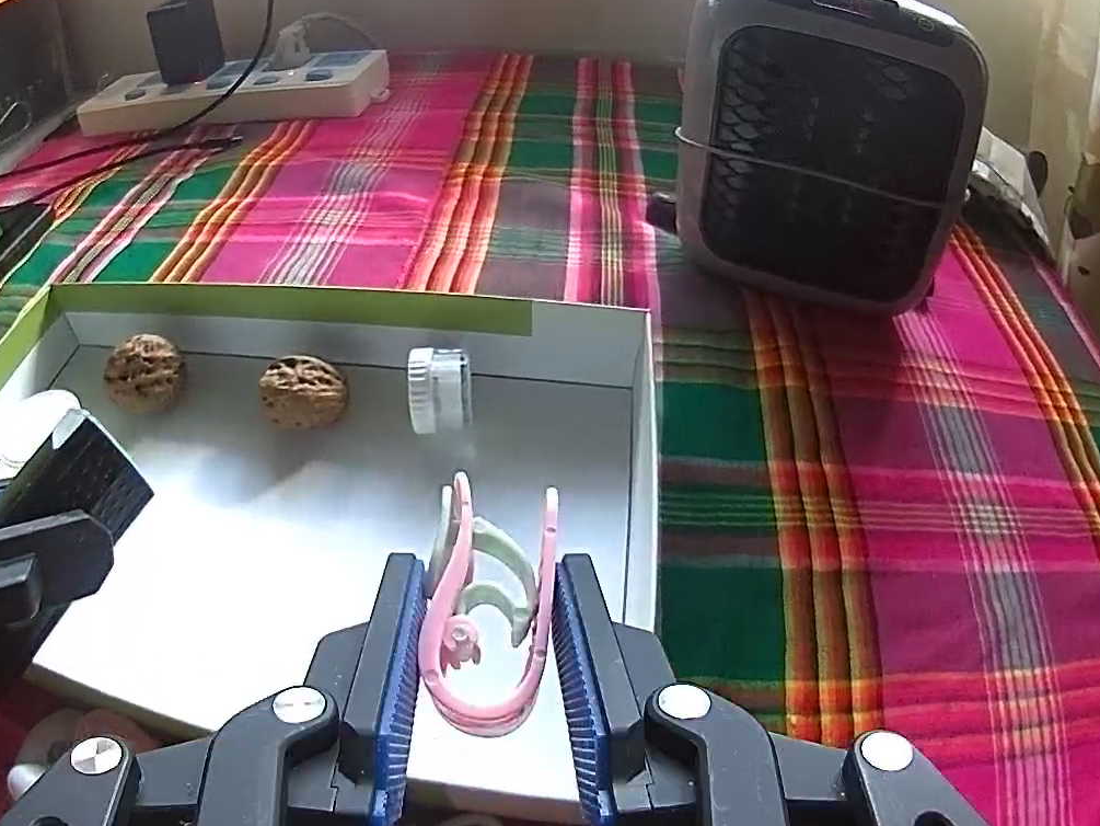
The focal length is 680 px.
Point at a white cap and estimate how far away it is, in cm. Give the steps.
Location: (440, 394)
Opposite edges: (437, 349), (441, 431)
Size in pixels = √((441 - 437)² + (431 - 349)²) = 82 px
Real size ≈ 2.5 cm
Distance = focal length × real size / size in pixels = 680 × 2.5 / 82 = 20.7 cm
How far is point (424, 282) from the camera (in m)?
0.279
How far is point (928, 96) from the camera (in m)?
0.177
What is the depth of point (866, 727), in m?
0.145
